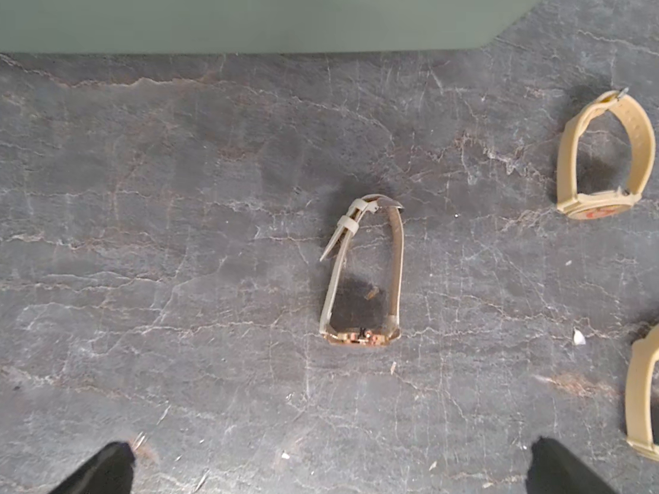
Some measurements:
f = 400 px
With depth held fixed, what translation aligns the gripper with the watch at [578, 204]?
Right: 13.7 centimeters and up: 0.7 centimeters.

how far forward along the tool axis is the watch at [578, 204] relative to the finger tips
14.1 centimeters.

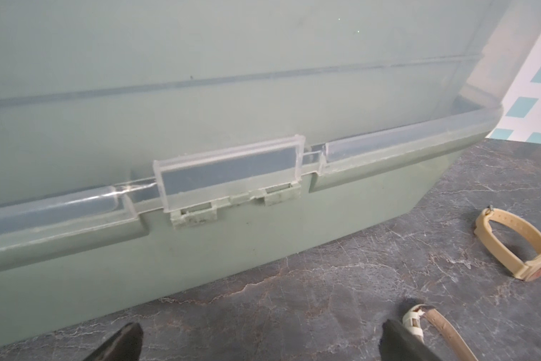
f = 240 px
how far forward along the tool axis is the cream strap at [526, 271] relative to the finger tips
9.6 centimeters.

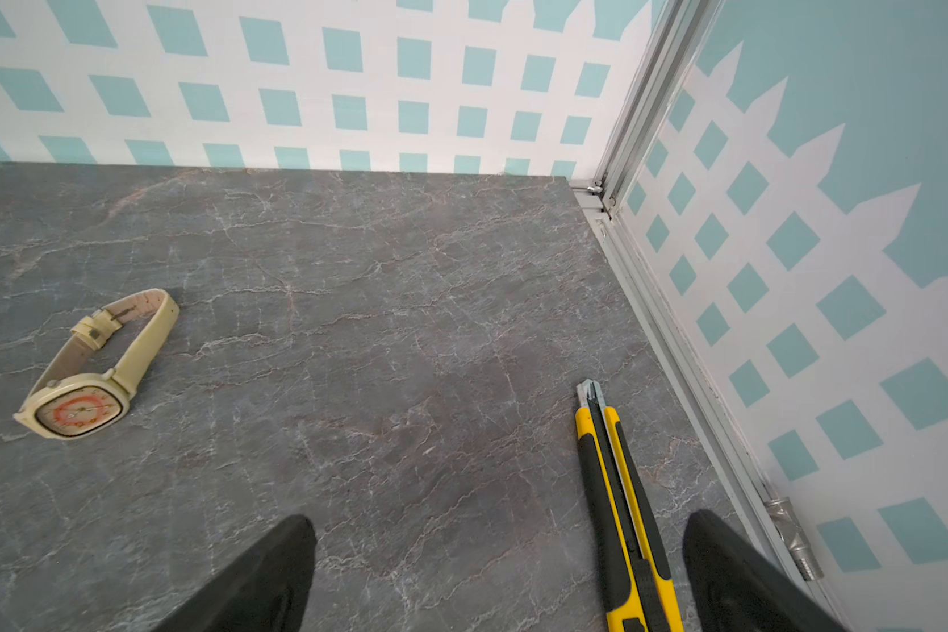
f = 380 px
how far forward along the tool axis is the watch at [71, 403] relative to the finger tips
9.8 centimeters.

